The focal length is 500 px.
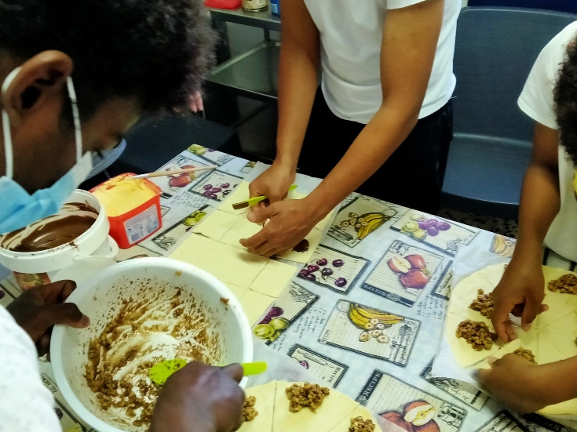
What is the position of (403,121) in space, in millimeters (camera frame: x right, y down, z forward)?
(225, -183, 957)

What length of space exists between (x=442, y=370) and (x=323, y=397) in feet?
0.61

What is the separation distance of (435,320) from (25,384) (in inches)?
24.0

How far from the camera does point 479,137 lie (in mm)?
1726

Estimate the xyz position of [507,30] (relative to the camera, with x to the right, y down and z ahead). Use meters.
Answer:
(0.70, -0.60, 1.57)

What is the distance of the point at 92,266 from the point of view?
86cm

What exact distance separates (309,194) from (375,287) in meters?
0.24

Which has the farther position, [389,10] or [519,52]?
[519,52]

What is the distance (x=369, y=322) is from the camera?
2.67 ft

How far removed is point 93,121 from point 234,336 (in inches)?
15.0

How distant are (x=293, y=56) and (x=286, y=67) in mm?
30

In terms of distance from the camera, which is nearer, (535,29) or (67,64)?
(67,64)

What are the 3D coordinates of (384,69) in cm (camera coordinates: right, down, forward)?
(18, -28, 92)

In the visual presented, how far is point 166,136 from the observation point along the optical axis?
73.5 inches

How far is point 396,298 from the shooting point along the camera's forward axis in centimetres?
85

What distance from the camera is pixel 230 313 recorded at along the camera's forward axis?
74 cm

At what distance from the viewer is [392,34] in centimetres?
88

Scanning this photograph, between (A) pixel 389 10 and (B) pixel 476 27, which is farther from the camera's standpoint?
(B) pixel 476 27

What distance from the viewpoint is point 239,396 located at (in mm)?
626

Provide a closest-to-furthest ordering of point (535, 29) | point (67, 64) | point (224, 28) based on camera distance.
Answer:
point (67, 64) < point (535, 29) < point (224, 28)

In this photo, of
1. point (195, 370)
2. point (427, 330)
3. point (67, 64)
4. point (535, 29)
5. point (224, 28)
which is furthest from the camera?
point (224, 28)

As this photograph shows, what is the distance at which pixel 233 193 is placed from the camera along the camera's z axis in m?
1.10

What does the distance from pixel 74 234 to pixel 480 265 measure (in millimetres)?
739
